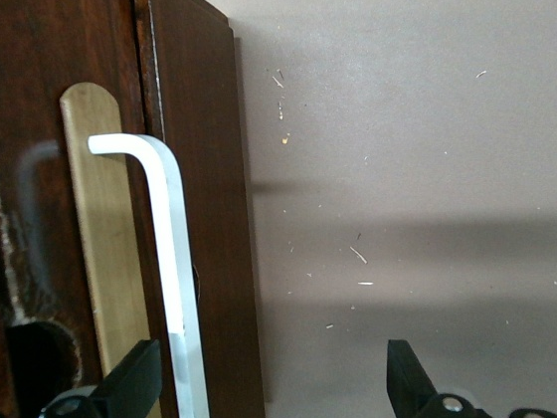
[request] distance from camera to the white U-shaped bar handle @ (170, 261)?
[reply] Approximately 151 mm.
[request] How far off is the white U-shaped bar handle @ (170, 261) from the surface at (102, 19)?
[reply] Approximately 107 mm.
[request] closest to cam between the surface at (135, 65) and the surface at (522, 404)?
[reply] The surface at (135, 65).
